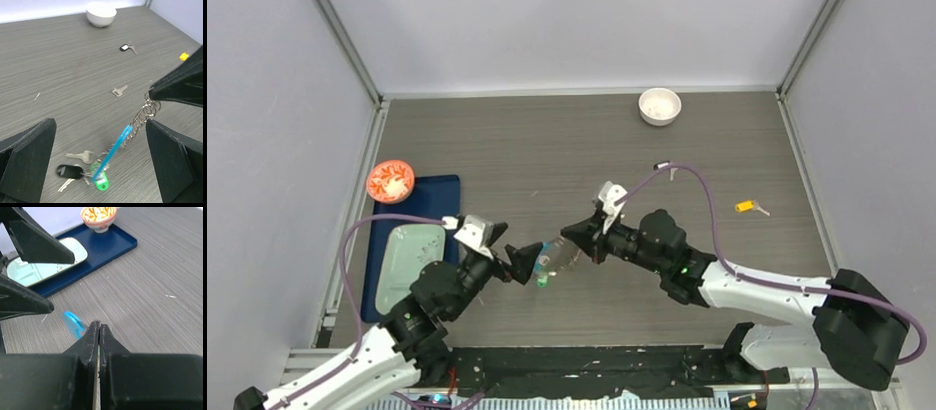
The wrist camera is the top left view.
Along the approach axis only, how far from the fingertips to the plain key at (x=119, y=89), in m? Roughly 0.219 m.
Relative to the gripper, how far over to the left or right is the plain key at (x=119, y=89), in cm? Something like 4.3 cm to the right.
